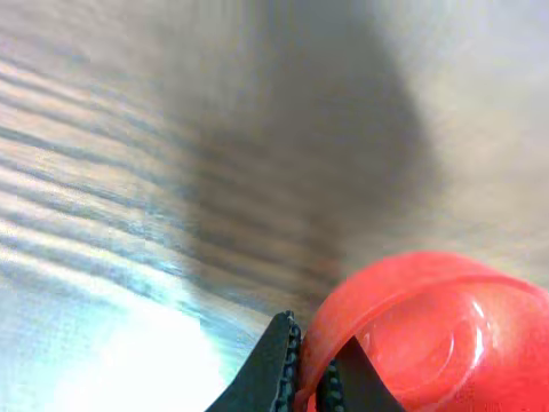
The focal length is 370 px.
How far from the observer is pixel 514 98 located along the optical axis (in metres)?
0.17

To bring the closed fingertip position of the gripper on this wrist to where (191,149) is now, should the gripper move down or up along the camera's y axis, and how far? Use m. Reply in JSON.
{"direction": "up", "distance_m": 0.058}

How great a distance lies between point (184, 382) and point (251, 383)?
0.11m

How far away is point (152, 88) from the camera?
159 mm

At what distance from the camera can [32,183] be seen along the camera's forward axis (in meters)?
0.15

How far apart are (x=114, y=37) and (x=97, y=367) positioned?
13.3cm

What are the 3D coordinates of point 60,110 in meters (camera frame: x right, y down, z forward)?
(-0.085, -0.038, 0.156)

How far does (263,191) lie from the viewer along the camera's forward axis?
0.532ft

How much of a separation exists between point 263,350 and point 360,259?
100mm

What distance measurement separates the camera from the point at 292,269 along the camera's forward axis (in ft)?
0.53

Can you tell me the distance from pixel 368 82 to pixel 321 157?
42mm

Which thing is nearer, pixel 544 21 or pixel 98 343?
pixel 98 343

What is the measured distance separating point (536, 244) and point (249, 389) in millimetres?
177

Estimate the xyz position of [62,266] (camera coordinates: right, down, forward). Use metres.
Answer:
(-0.083, 0.024, 0.154)

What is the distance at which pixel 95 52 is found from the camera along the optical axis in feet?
0.52

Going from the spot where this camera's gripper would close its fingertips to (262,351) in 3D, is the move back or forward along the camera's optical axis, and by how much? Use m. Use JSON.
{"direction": "back", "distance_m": 0.020}

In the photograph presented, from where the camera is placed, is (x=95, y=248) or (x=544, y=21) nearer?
(x=95, y=248)

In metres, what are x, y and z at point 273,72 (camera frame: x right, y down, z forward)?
(0.000, -0.059, 0.164)

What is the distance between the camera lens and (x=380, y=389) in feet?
0.20

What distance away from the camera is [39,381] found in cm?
15.2

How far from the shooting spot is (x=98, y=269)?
0.509 ft

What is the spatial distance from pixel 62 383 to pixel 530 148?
0.770 feet

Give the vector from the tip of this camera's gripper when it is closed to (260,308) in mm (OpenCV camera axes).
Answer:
(-15, 10, 65)

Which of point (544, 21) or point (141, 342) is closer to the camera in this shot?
point (141, 342)

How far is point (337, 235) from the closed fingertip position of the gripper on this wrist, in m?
0.07
